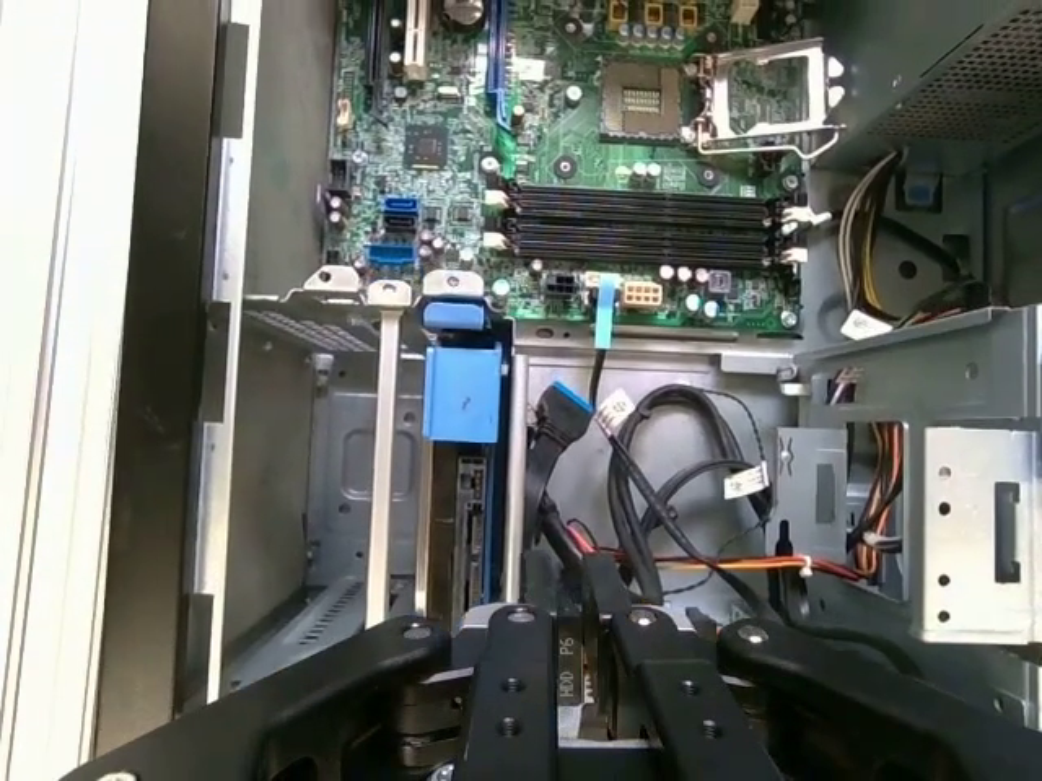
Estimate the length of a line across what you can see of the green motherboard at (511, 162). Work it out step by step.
Real span ≈ 24.1 cm
Opposite edges: (330, 159), (799, 167)
Span in the image = √((799 - 330)² + (167 - 159)²) = 469 px
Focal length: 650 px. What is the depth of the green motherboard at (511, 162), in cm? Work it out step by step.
Distance from the camera = focal length · real span / span in the image = 650 · 24.1 / 469 = 33.4 cm
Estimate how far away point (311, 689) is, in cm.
9.3
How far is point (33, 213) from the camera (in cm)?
33.4
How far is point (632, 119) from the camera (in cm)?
33.2
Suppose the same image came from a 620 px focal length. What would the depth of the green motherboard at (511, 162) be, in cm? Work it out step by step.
Distance from the camera = focal length · real span / span in the image = 620 · 24.1 / 469 = 31.9 cm
